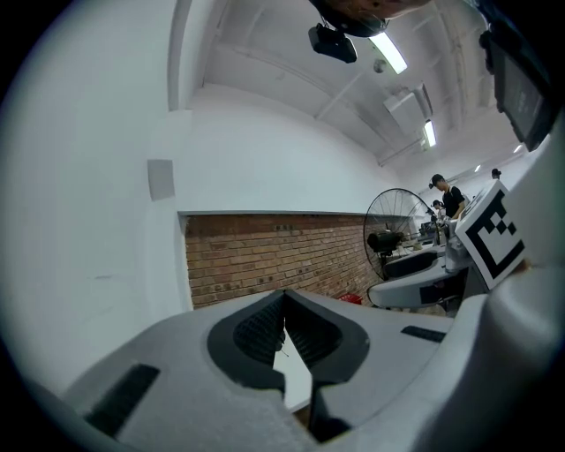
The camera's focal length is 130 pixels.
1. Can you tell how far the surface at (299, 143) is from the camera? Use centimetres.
142.1
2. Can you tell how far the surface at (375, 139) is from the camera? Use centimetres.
245.6
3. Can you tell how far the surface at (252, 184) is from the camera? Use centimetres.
98.8
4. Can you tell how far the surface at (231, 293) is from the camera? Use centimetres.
85.5
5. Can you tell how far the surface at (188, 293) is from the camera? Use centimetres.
70.3
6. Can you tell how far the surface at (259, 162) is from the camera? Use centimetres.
107.0
